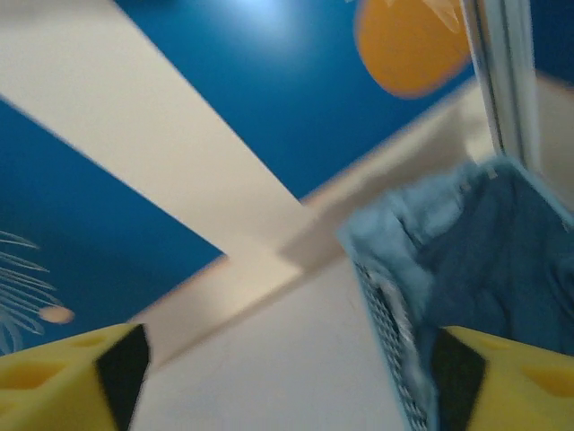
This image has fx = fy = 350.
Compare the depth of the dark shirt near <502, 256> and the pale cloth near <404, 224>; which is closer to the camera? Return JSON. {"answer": "dark shirt"}
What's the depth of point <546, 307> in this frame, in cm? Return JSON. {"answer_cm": 31.6}
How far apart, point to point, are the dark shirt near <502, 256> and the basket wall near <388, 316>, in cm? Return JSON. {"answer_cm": 12.9}
